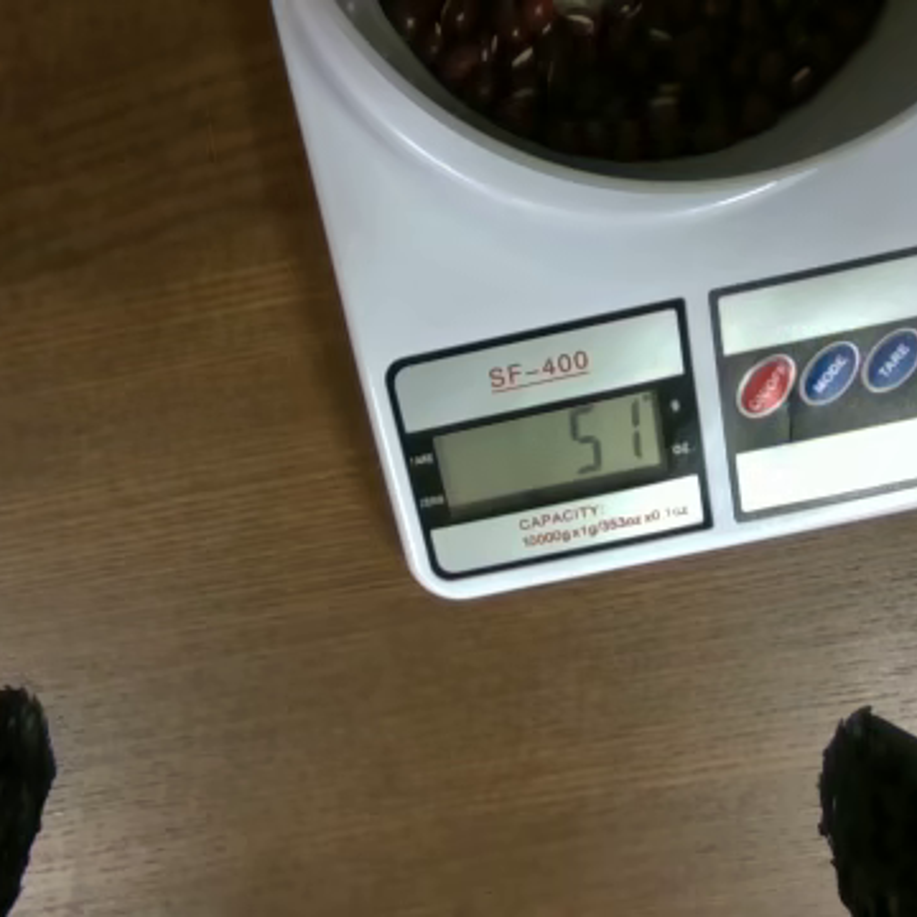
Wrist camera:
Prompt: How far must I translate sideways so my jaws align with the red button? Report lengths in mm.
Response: 73 mm to the right.

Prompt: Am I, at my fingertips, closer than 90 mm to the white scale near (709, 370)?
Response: Nope.

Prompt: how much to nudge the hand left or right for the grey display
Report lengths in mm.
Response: 34 mm to the right.

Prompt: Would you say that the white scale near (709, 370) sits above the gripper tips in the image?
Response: Yep.

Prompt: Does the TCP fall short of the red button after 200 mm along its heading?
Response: Nope.

